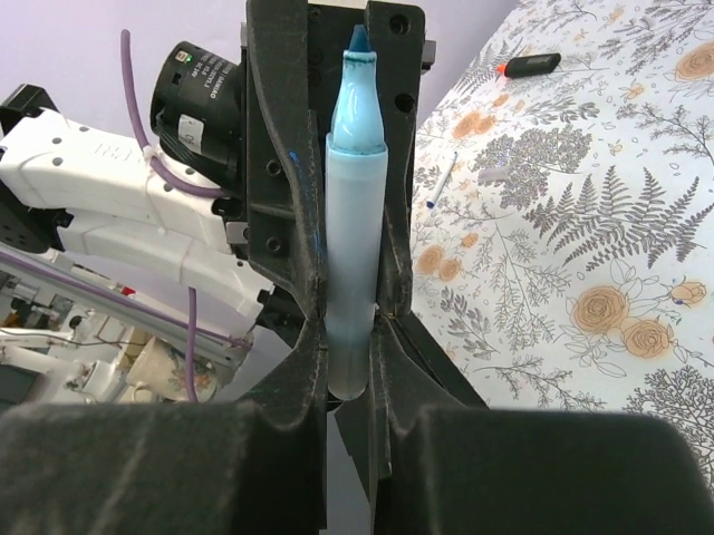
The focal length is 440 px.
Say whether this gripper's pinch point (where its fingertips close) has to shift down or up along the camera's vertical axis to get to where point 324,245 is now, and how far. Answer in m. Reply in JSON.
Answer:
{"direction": "up", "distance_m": 0.026}

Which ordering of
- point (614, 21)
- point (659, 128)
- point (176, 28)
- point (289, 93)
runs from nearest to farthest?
point (289, 93)
point (659, 128)
point (614, 21)
point (176, 28)

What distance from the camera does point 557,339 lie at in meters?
0.339

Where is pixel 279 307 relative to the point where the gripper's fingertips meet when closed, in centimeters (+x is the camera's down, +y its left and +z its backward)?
(1.5, 7.4, -27.6)

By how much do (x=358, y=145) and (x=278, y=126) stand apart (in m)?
0.050

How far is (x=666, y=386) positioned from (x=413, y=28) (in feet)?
0.841

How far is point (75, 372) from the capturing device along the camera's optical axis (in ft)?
4.026

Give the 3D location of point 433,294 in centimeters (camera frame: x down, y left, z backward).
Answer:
(2.4, -8.3, -47.8)

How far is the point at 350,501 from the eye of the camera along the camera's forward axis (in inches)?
16.51

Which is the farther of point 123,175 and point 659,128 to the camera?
point 659,128

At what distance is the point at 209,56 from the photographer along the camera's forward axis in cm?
23.9

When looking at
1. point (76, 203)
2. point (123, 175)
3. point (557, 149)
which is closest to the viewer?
point (123, 175)

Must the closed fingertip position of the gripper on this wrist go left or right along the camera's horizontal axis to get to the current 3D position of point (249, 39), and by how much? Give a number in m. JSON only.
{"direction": "left", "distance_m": 0.036}

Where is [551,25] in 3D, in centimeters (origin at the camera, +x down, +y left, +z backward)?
(-32.4, -25.4, -56.7)

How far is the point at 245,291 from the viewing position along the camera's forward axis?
16.86 inches

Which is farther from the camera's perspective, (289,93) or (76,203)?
(76,203)

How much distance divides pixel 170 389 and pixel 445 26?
0.769m

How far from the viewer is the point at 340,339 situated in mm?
128

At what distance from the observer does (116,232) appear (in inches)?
15.25

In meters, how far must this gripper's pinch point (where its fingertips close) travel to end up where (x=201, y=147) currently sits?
0.158

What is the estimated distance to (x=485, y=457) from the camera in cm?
3.5

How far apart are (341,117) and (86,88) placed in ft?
2.146

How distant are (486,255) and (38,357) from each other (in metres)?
1.269

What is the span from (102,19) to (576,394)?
0.691 meters

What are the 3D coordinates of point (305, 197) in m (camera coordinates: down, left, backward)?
(-0.021, 0.015, -0.123)

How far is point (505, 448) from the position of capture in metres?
0.033
